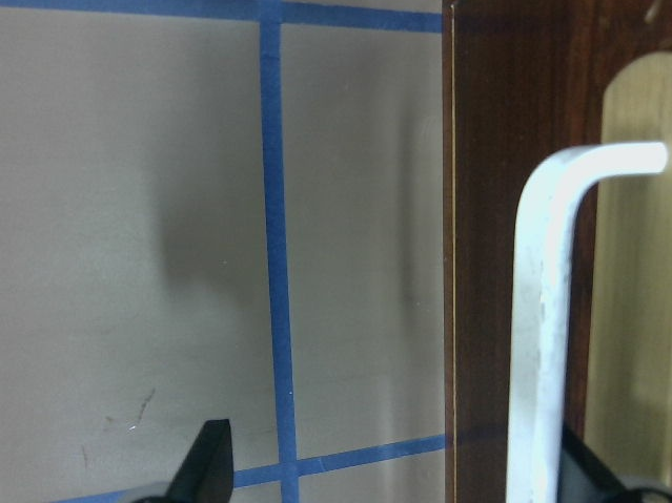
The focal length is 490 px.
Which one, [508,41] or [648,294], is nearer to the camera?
[648,294]

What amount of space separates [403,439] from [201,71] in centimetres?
23.0

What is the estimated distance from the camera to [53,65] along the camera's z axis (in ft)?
0.712

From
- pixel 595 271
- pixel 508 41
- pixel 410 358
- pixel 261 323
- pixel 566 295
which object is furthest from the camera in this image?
pixel 410 358

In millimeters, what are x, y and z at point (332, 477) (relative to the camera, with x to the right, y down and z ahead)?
(-2, 130, 281)

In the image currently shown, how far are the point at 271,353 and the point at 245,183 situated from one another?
9.1cm

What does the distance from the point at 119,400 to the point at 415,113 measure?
21.3 cm

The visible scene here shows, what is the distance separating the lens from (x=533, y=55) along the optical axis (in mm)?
197

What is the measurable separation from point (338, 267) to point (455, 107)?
0.105 meters

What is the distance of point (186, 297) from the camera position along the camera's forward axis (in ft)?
0.806

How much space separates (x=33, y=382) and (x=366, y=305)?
169mm

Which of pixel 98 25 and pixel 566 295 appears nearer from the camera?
pixel 566 295

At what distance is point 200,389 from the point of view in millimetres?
254

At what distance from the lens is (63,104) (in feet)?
0.722

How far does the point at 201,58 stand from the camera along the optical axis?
0.232m

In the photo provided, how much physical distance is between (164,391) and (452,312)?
0.161 meters

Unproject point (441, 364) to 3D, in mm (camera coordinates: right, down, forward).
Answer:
(62, 67, 289)

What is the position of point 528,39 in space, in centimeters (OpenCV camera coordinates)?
(7.9, -8.7, 19.9)

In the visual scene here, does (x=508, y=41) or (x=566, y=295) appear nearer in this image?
(x=566, y=295)

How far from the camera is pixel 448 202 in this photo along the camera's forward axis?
0.891 ft

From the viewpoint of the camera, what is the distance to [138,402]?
24.6 centimetres

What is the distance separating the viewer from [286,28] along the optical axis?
0.789ft

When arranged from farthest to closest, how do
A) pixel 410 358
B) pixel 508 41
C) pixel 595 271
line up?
pixel 410 358 > pixel 508 41 > pixel 595 271
